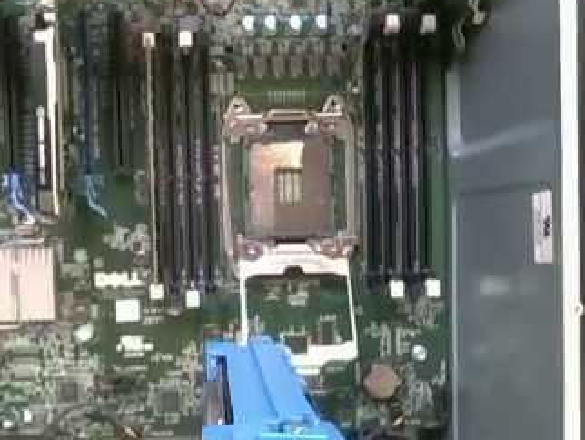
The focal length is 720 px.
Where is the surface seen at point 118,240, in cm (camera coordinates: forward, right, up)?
(41.7, -10.2, -1.2)

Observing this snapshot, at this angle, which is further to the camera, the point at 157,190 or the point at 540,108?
the point at 157,190

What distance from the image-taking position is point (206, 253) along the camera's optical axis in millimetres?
422

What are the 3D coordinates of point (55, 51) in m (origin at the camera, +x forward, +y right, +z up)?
(0.344, -0.115, 0.082)

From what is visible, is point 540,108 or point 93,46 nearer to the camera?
point 540,108

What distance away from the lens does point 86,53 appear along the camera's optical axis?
0.41 metres

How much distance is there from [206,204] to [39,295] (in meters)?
0.11

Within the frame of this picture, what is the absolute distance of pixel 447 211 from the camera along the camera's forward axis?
1.469 feet

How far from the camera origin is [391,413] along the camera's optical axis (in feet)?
1.45

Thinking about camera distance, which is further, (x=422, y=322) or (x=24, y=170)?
(x=422, y=322)

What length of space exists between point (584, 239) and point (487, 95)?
0.13 m

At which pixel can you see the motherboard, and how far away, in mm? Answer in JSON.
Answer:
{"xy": [169, 195], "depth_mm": 420}

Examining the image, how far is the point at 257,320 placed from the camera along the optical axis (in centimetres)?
42.8

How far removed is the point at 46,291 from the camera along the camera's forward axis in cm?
40.2

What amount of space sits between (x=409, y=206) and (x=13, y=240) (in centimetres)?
23.5

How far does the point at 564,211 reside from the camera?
0.987 feet

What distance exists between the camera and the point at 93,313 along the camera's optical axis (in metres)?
0.41

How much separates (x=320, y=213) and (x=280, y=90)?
0.251 ft
